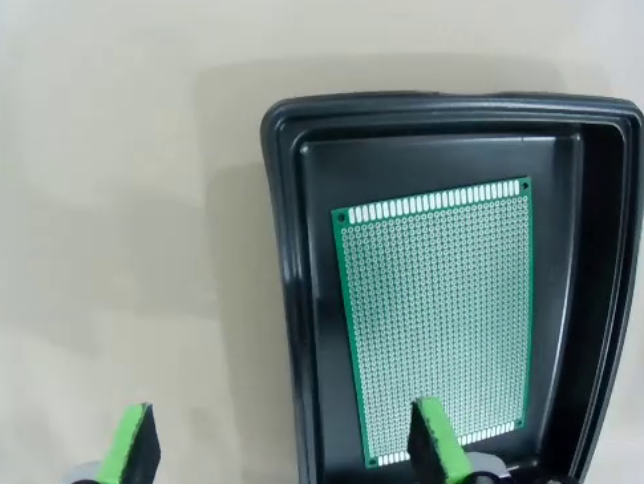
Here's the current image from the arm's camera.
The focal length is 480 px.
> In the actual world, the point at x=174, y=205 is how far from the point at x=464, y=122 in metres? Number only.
0.104
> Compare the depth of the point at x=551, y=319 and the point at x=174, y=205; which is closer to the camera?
point at x=174, y=205
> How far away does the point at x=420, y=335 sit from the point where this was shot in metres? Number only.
0.188
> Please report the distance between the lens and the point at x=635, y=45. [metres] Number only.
0.168
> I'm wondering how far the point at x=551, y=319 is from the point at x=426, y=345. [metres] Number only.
0.060
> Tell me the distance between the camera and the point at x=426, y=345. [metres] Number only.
0.190
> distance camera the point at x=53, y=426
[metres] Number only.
0.180
